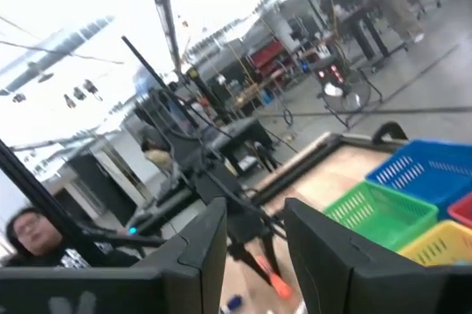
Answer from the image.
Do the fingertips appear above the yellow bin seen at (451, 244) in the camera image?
yes
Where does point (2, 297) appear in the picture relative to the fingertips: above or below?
below
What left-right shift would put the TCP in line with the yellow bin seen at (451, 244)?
right: 23.1 cm
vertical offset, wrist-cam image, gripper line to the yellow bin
down: 13.8 cm
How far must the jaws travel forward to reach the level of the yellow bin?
15.6 cm
